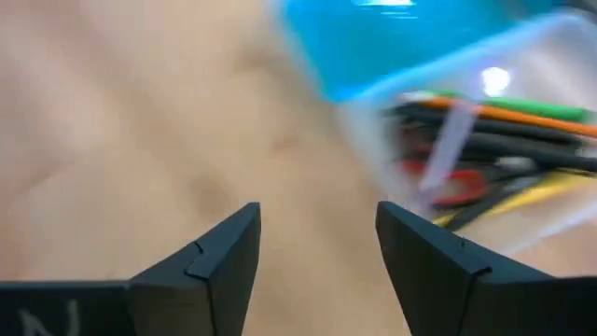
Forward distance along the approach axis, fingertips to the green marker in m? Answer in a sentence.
For the fingertips to be even with the green marker, the arm must advance 0.137 metres.
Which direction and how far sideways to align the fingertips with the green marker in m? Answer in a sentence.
The off-center distance of the green marker from the gripper centerline is 0.192 metres to the right.
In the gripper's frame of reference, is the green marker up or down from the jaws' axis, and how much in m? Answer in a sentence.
According to the wrist camera, the green marker sits relative to the claw's center line at 0.014 metres up.
